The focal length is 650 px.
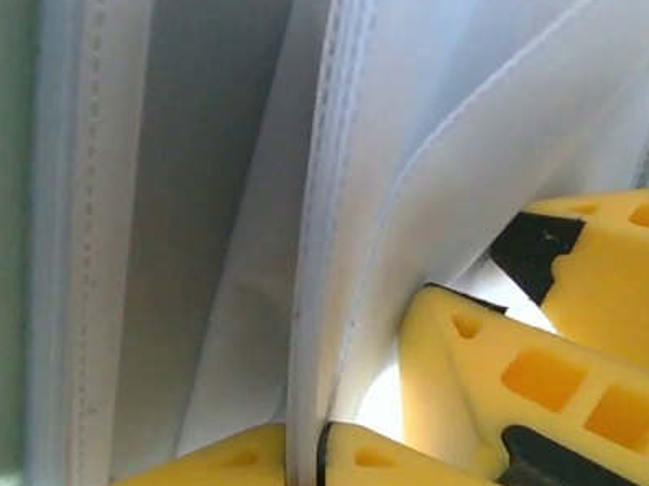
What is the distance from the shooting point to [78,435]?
0.091m

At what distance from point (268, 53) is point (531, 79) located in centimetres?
5.9

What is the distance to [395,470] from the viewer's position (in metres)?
0.077

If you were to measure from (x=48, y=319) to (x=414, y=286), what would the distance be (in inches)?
2.63

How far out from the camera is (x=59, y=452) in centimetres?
9.1

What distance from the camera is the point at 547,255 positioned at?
0.454 feet

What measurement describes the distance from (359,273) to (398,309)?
16mm

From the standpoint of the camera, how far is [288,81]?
0.293 ft

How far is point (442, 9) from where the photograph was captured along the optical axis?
10.1 cm

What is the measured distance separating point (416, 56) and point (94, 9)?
5.1cm

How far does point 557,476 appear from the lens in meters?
0.079

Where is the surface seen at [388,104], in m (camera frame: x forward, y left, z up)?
(0.099, -0.010, 0.021)

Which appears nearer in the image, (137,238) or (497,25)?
(137,238)

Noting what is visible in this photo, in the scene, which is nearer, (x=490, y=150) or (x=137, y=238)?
(x=137, y=238)

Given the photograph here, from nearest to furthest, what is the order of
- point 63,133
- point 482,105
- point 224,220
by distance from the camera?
point 63,133, point 224,220, point 482,105

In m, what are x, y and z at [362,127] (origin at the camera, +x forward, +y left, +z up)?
(0.096, -0.006, 0.017)

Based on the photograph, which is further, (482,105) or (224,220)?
(482,105)

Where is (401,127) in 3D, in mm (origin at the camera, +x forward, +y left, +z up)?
(103, -12, 19)

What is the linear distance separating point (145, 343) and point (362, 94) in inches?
1.89

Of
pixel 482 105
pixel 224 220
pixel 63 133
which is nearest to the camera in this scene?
pixel 63 133

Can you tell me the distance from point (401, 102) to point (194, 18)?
0.124 ft

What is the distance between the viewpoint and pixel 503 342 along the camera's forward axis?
103 millimetres

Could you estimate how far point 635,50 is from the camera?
14.0 centimetres
